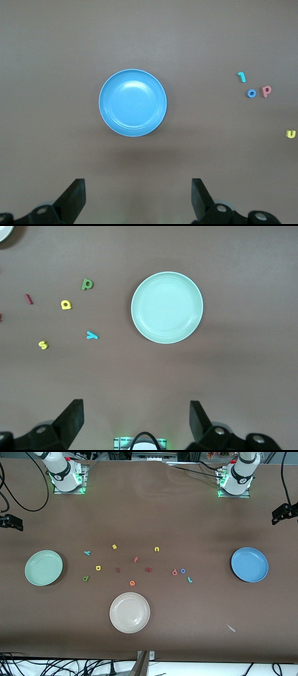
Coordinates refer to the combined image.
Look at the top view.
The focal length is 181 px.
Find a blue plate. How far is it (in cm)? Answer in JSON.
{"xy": [132, 102], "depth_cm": 54.3}
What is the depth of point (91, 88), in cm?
54.2
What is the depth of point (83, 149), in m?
0.571
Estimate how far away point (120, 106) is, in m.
0.544
